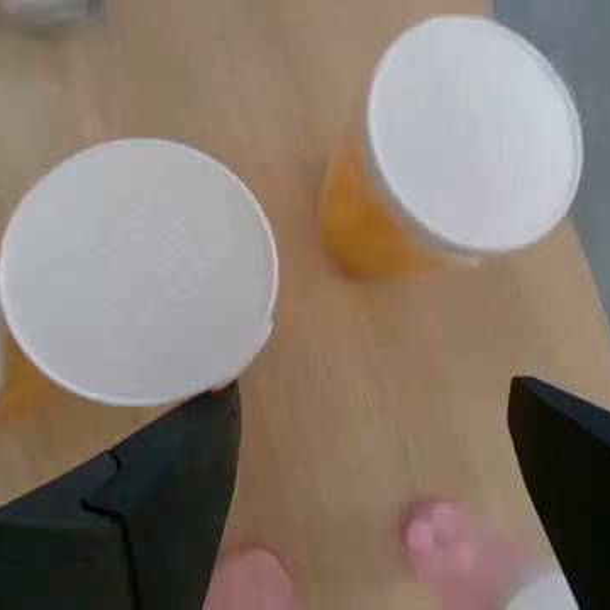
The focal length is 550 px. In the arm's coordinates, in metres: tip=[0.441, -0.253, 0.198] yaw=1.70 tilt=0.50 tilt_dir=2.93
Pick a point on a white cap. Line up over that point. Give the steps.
White cap: at (141, 268)
Spot straight below the gripper: (335, 392)
Error right in the picture: about -0.044 m
Error up in the picture: about 0.023 m
Picture right, in the arm's axes = (cos(yaw), sin(yaw)) = (cos(1.70), sin(1.70)) = (-0.129, 0.992)
Picture up, in the arm's axes = (-sin(yaw), cos(yaw)) = (-0.992, -0.129)
Move = error right * picture right + error up * picture up = -0.044 * (-0.129, 0.992) + 0.023 * (-0.992, -0.129) = (-0.017, -0.047) m
Target = tip + move = (0.441, -0.253) + (-0.017, -0.047) = (0.424, -0.300) m
Distance to move = sqrt((-0.017)^2 + (-0.047)^2) = 0.050 m
Lined up to begin with (within 0.02 m)? 0.050 >= 0.02, so no
